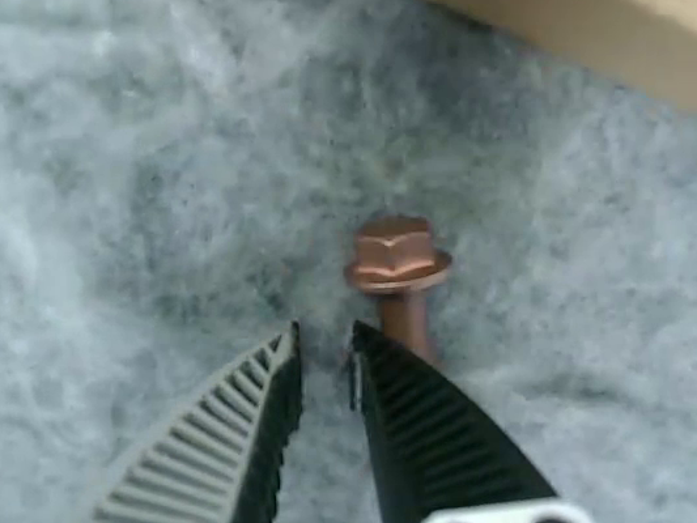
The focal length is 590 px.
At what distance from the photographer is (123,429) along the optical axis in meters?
0.13

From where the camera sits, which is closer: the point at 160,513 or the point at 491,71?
the point at 160,513

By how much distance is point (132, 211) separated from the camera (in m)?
0.12

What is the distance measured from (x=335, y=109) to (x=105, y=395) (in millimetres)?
76

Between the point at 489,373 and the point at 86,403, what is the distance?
87 millimetres

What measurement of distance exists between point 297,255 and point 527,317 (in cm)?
5.3

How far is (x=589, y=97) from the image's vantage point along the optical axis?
0.12 metres

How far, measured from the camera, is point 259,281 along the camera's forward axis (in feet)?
0.41

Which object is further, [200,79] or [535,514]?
[200,79]

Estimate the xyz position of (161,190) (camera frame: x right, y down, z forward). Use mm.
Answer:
(-37, -14, 119)

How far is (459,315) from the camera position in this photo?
130mm

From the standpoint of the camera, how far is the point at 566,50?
0.12 m

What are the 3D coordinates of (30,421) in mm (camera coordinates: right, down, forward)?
(-66, 33, 124)

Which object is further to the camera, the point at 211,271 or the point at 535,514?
the point at 211,271

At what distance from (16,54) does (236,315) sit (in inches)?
2.52

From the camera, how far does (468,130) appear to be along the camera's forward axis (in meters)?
0.12

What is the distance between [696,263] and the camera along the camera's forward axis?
13.3 cm

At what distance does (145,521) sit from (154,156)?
0.07 meters

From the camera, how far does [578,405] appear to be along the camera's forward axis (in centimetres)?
13.7

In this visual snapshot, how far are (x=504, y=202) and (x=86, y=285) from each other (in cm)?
8.8

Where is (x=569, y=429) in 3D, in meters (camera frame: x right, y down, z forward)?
(0.052, 0.040, 0.137)
